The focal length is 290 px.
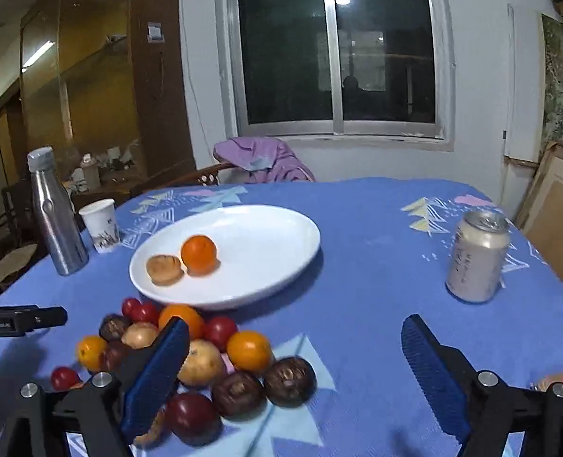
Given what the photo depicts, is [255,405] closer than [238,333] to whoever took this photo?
Yes

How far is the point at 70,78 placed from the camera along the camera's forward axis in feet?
3.80

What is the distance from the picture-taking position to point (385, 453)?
0.15m

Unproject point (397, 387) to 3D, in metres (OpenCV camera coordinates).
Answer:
(0.092, 0.128, 0.196)

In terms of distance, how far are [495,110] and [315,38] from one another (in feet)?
3.23

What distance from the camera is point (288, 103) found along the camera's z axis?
1502 mm

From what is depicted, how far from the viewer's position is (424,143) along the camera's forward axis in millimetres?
1265

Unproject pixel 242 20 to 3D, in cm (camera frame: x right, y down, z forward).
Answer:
(-23.6, -118.5, 133.9)

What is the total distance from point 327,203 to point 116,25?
132.3cm

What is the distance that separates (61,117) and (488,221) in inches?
78.78

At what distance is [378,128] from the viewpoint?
4.554ft

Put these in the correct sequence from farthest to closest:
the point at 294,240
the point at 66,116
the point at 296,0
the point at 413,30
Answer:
the point at 66,116
the point at 296,0
the point at 413,30
the point at 294,240

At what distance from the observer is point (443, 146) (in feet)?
4.05

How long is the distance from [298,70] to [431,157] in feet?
2.71

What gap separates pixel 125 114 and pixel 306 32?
1.00 metres

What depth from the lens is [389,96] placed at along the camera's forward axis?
51.86 inches

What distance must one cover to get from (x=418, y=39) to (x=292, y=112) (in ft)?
2.64

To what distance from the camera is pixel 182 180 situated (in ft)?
4.03

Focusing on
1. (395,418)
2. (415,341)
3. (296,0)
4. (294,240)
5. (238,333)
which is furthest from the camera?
(296,0)

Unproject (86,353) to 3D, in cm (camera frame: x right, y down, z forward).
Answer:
(-18.8, 11.6, 21.5)

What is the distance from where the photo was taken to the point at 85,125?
1325 millimetres

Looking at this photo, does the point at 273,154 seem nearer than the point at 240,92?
Yes
